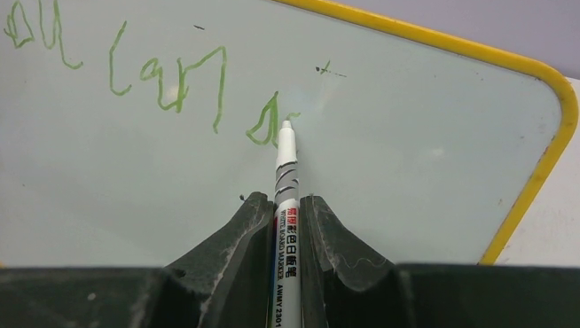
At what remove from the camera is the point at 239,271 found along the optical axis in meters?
0.07

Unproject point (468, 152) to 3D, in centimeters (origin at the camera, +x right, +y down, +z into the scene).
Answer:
(7.8, -0.5, 16.7)

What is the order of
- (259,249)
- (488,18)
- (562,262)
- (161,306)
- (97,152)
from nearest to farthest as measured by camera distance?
(161,306) → (259,249) → (97,152) → (562,262) → (488,18)

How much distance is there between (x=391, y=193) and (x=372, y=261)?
0.362ft

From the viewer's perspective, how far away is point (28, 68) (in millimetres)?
230

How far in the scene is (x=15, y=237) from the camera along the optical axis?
299 millimetres

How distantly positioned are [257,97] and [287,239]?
0.306 ft

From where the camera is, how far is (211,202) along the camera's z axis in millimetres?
225

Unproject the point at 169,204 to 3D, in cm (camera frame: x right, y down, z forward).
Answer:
(-7.3, 2.4, 23.6)

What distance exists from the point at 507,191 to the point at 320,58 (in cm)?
10.1

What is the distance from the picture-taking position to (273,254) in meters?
0.12

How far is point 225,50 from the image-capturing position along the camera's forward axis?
0.613 feet

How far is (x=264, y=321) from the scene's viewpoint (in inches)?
4.13

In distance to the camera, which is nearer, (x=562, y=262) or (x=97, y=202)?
(x=97, y=202)

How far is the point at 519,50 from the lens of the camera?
1.819 feet

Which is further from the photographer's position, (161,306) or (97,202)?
(97,202)

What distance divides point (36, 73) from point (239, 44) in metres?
0.14

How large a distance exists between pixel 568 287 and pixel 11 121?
0.30 m

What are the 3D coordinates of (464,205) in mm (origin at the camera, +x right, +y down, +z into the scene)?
(80, 19, 176)

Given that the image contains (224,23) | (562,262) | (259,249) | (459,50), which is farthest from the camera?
(562,262)

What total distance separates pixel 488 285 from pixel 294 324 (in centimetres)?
7.8

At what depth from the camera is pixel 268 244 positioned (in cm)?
11.3
